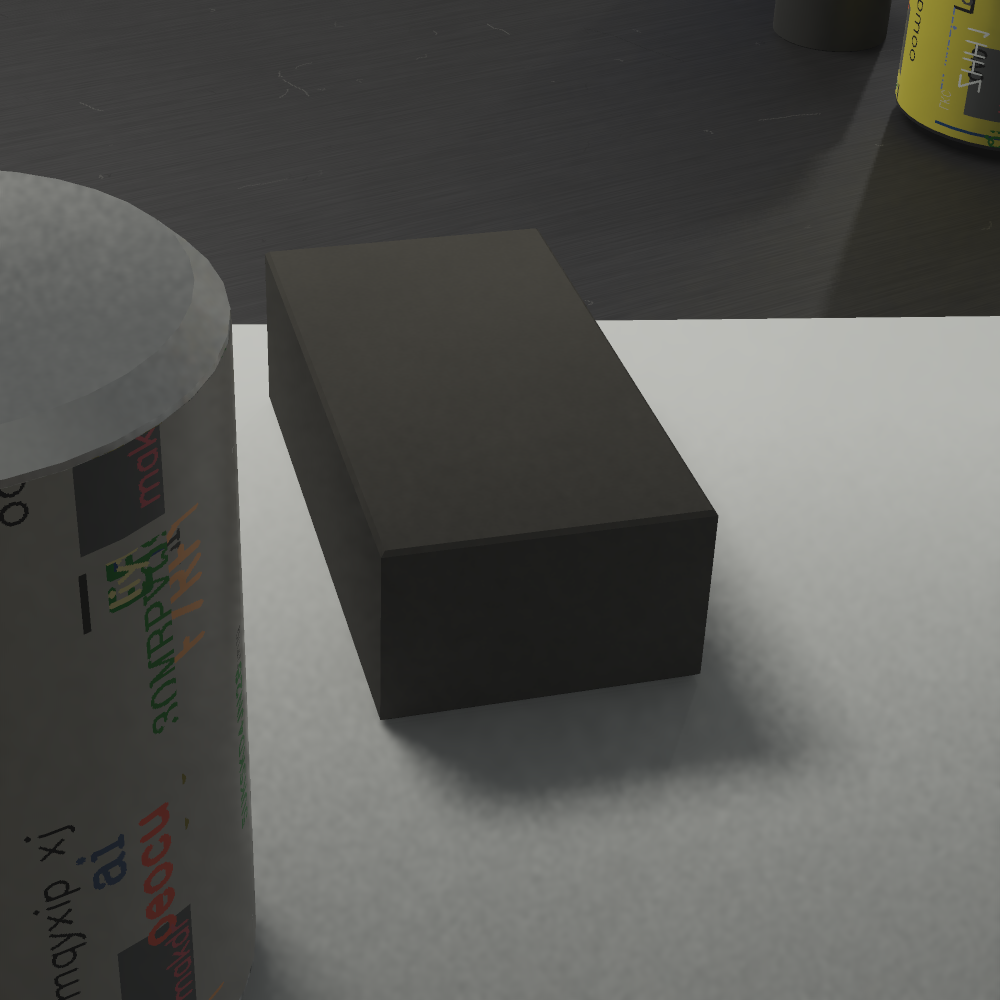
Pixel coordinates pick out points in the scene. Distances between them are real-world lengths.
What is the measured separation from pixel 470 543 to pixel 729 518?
0.086m

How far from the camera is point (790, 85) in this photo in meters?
0.619

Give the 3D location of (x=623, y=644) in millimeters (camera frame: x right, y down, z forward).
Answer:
(21, 24, 350)

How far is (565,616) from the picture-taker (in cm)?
34.3

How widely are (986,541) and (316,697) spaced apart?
13.6 cm

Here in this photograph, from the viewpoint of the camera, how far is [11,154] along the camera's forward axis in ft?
1.832

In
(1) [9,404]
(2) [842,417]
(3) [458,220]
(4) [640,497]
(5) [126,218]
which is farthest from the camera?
(3) [458,220]

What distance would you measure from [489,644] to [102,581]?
0.409 ft

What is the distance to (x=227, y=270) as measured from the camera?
1.664ft

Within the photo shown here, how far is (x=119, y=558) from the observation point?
0.226 metres

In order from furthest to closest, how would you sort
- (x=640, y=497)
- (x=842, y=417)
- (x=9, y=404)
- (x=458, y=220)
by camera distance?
1. (x=458, y=220)
2. (x=842, y=417)
3. (x=640, y=497)
4. (x=9, y=404)

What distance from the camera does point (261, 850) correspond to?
1.048ft

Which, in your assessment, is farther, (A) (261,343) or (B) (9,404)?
(A) (261,343)

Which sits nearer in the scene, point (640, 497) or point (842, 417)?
point (640, 497)

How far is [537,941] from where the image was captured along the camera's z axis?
1.002ft

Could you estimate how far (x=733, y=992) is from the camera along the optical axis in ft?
0.979

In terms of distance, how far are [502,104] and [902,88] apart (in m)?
0.115

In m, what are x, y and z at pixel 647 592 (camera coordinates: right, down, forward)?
(0.025, 0.015, 0.345)

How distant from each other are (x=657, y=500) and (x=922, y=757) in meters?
0.062

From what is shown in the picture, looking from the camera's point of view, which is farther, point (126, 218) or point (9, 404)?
point (126, 218)

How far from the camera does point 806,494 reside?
16.09 inches

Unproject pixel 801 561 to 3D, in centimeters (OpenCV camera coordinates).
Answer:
(5.7, 1.2, 38.9)
